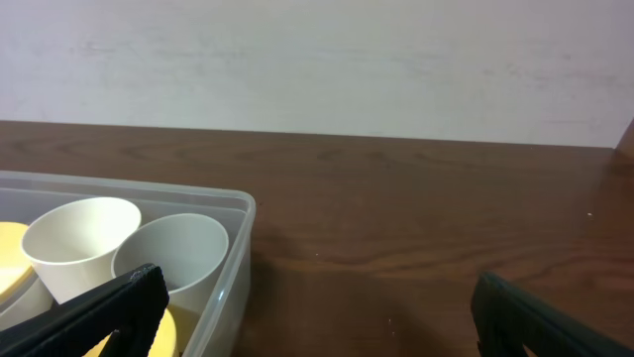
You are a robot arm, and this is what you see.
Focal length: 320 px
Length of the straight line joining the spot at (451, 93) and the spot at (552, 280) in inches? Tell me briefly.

Somewhere around 14 inches.

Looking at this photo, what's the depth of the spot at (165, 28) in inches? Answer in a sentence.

Its depth is about 21 inches.

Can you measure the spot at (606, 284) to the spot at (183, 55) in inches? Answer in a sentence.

I get 25 inches.

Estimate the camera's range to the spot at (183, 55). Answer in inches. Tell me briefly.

22 inches, roughly.

